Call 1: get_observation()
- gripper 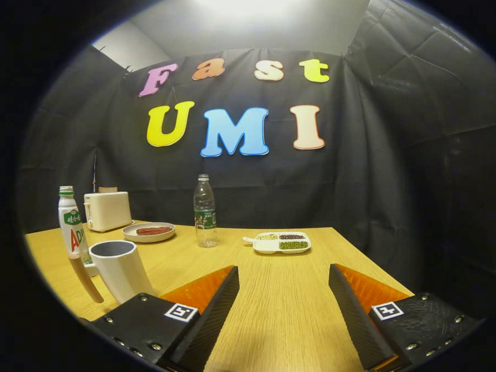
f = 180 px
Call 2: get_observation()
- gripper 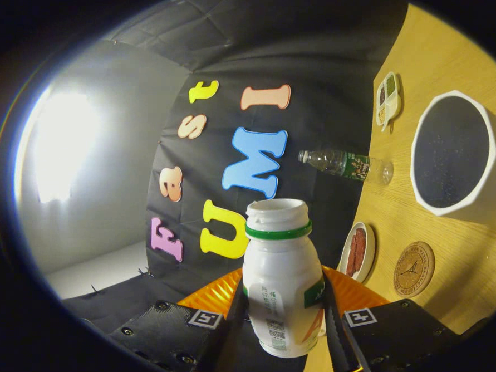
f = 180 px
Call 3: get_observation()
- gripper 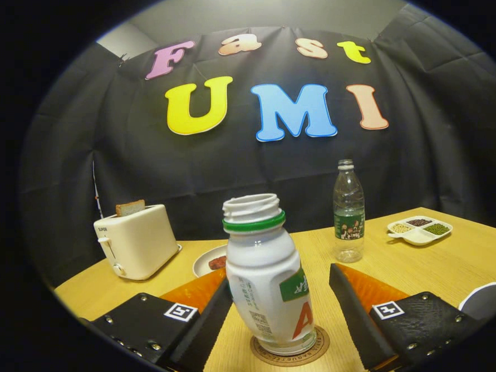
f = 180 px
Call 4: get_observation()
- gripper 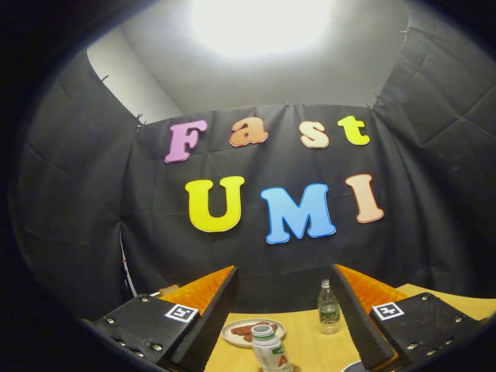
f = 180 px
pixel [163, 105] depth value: 161.6 cm
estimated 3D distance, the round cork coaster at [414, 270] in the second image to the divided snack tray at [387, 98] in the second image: 46.2 cm
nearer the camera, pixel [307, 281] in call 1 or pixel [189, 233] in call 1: pixel [307, 281] in call 1
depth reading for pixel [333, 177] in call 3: 66.0 cm
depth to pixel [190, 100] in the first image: 93.6 cm
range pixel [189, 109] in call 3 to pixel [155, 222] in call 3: 55.6 cm
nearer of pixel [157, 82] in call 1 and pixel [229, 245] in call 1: pixel [229, 245] in call 1
